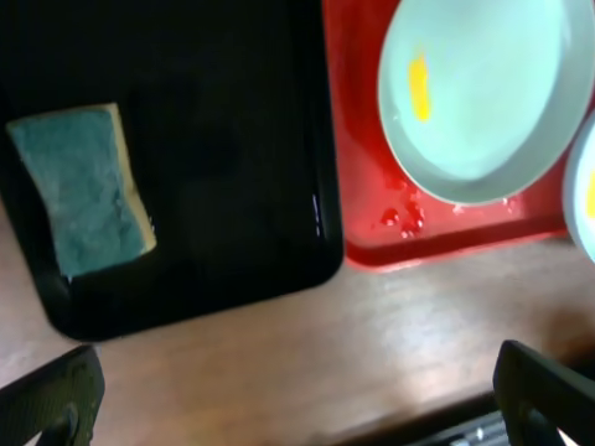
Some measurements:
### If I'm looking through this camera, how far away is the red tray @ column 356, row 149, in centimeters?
29.8

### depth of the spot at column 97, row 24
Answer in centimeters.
23.2

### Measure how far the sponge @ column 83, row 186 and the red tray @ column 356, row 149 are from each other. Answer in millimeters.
182

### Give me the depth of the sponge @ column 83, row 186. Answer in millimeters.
226

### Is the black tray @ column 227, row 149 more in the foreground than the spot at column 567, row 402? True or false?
false

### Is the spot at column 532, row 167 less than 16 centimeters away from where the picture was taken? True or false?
false

